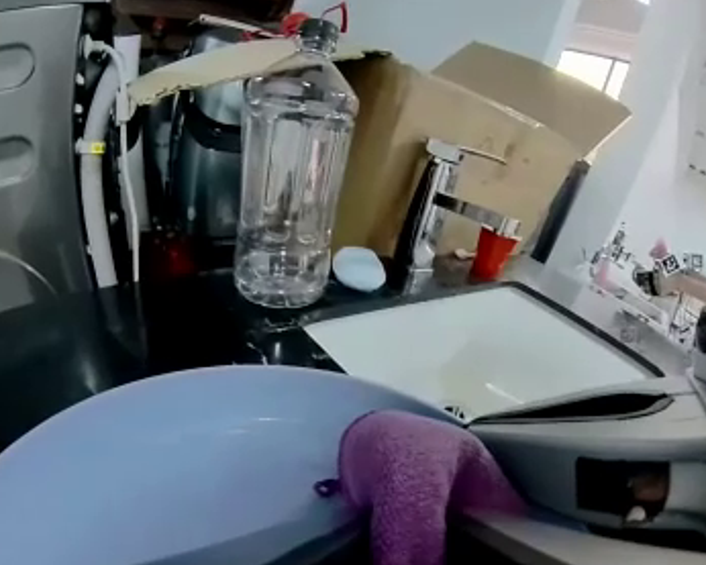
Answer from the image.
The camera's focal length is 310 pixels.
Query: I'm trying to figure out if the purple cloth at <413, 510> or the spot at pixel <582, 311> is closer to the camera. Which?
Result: purple cloth at <413, 510>
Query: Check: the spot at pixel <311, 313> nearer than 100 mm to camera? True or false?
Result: False.
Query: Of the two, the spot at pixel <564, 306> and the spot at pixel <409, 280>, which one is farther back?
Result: spot at pixel <564, 306>
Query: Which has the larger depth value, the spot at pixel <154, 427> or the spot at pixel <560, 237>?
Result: spot at pixel <560, 237>
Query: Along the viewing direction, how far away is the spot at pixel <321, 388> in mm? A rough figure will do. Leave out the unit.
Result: 146
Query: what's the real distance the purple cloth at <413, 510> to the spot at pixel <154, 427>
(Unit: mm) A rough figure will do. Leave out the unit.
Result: 116
